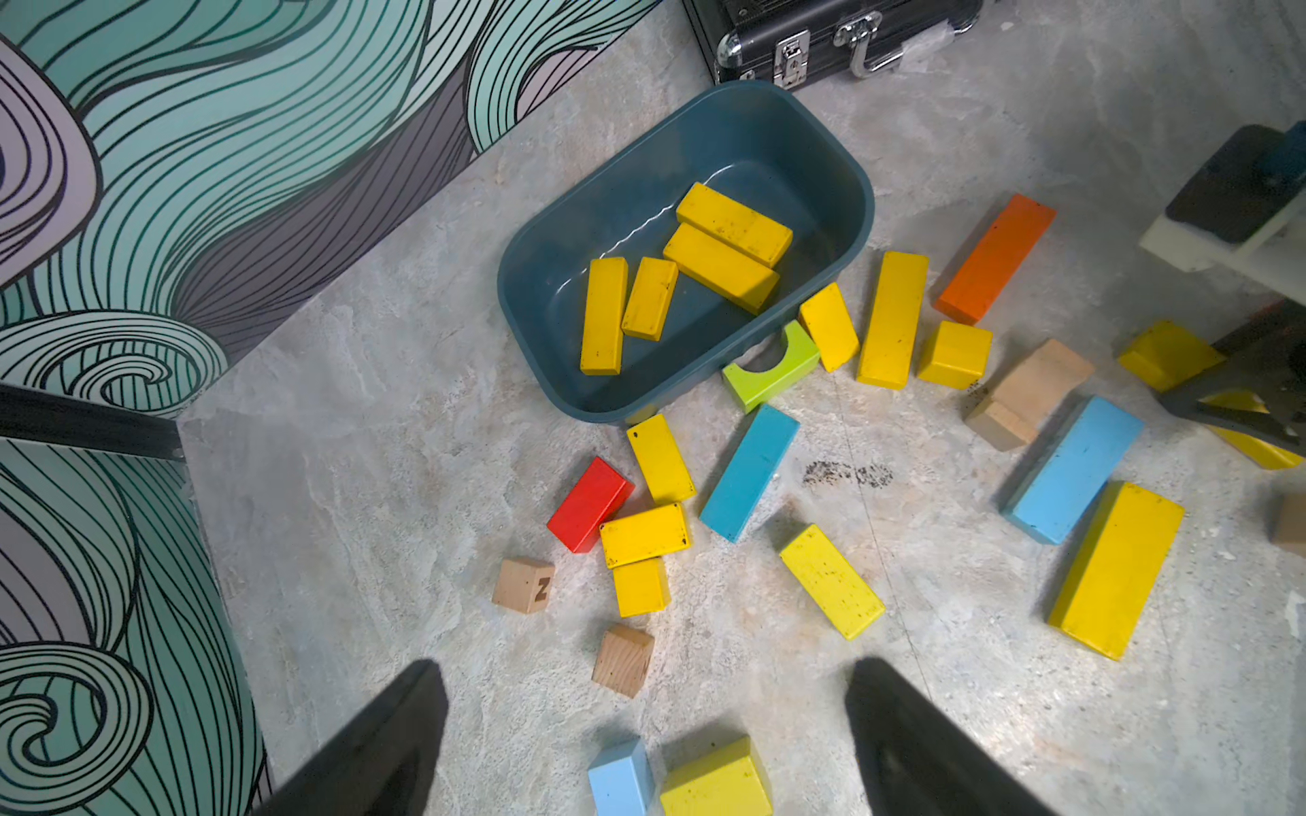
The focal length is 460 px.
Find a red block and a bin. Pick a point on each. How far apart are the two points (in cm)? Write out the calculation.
Red block: pixel (588, 502), depth: about 31.5 cm
Bin: pixel (636, 183), depth: about 35.5 cm
Gap in the image plane: about 22.7 cm
Depth gap = 35.5 - 31.5 = 4.0 cm
Distance = sqrt(gap in the image plane^2 + depth gap^2) = sqrt(22.7^2 + 4.0^2) = 23.0 cm
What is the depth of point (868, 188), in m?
0.28
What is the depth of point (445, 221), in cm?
44.0
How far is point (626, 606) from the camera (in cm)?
29.4
